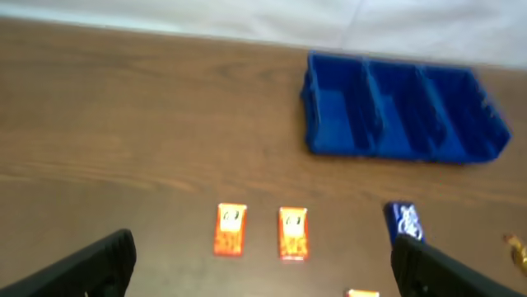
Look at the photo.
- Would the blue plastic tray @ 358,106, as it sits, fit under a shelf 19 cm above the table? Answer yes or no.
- Yes
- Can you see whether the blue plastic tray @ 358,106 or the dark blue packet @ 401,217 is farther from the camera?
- The blue plastic tray
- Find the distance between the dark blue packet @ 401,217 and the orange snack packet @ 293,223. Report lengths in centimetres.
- 14.9 cm
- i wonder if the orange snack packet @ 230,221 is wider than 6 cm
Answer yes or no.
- No
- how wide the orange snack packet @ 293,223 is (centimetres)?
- 3.7 cm
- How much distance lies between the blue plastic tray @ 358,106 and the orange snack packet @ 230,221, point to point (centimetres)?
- 27.9 cm
